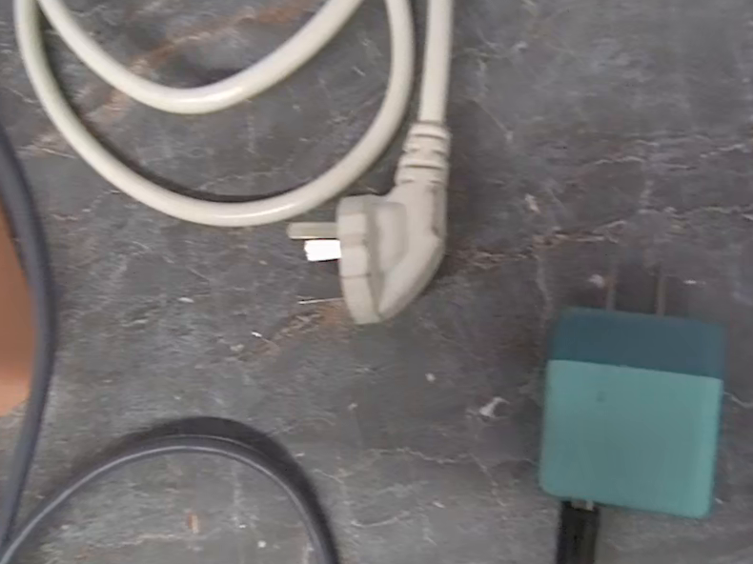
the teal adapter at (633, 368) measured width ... 41 mm
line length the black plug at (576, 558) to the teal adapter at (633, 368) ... 53 mm
